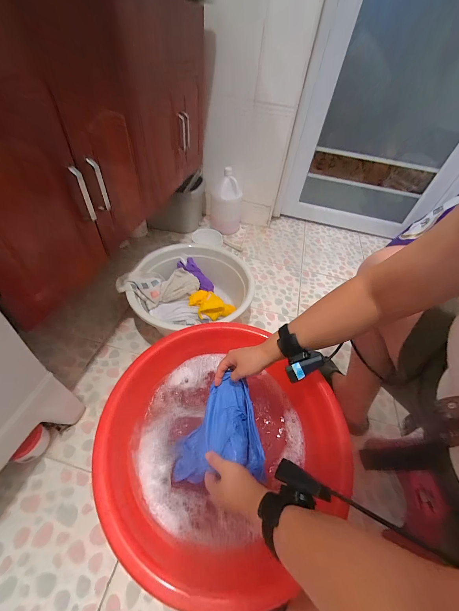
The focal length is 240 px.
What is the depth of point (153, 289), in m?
0.748
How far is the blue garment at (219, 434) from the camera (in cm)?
49.5
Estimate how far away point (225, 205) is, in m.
1.044
